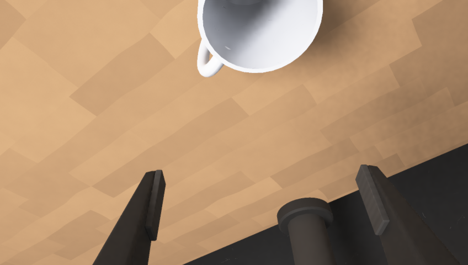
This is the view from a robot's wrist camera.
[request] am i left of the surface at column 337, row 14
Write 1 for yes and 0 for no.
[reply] 1
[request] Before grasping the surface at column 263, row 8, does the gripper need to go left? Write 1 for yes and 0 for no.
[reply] 0
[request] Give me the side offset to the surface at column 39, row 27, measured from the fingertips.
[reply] left: 19.0 cm
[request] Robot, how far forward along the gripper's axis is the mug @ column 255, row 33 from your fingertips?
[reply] 16.0 cm
